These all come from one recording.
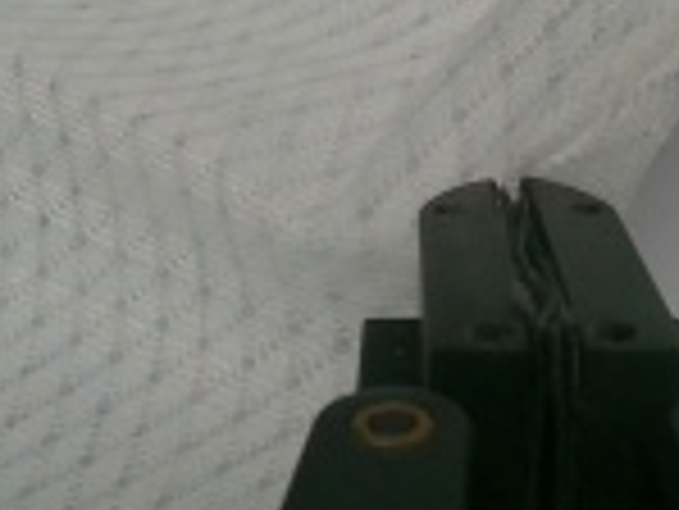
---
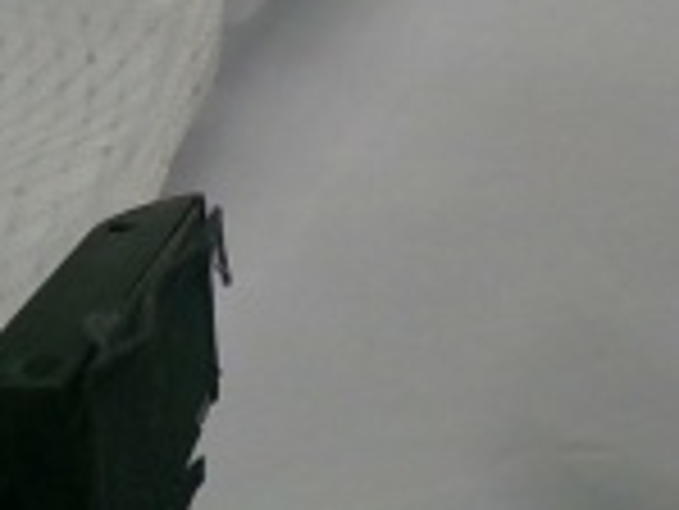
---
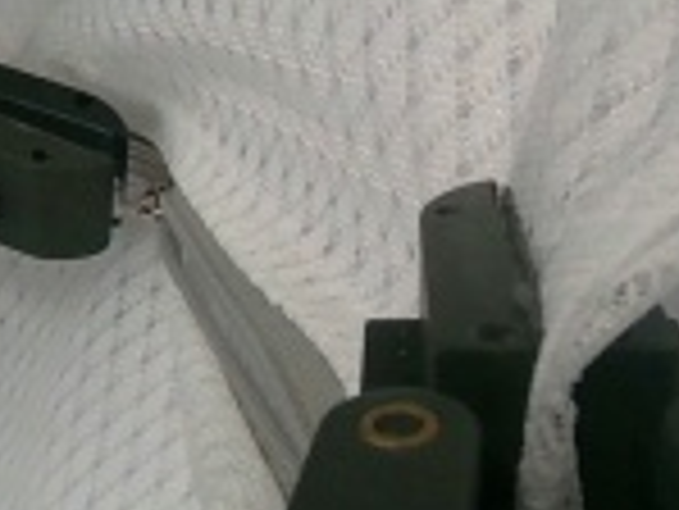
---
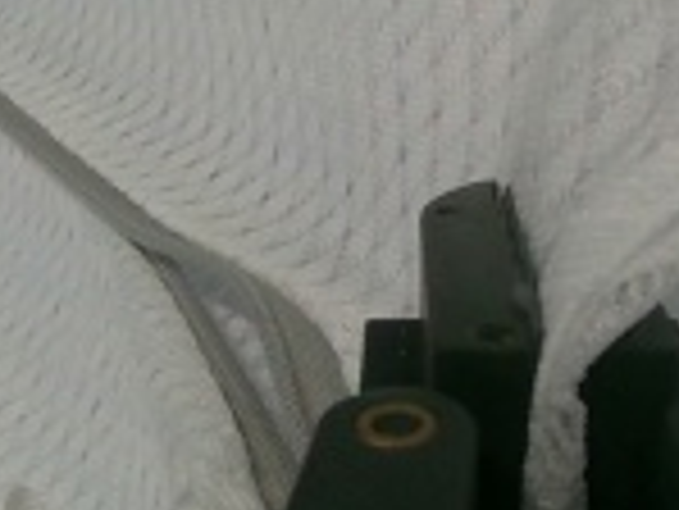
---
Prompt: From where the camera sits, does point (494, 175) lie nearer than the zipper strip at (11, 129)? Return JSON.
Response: {"result": true}

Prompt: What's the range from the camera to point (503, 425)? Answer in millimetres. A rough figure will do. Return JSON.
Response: {"result_mm": 80}

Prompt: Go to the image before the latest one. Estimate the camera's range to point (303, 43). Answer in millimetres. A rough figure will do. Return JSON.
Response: {"result_mm": 175}

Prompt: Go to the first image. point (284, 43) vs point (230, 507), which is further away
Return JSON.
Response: {"result": "point (284, 43)"}

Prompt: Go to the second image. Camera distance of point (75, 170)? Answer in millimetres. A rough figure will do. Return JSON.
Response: {"result_mm": 176}

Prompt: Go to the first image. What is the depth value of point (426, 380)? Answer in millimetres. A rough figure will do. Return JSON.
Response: {"result_mm": 79}

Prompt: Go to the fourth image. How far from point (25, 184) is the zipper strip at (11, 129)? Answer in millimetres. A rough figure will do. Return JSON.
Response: {"result_mm": 16}

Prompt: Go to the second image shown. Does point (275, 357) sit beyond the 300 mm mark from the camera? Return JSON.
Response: {"result": false}

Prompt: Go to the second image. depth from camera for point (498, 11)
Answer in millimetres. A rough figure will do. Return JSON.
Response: {"result_mm": 186}

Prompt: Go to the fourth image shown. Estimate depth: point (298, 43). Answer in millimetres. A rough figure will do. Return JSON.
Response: {"result_mm": 184}

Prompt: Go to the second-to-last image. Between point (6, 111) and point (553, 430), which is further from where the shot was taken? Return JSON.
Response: {"result": "point (6, 111)"}

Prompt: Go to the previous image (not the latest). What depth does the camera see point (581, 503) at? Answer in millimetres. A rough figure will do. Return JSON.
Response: {"result_mm": 81}

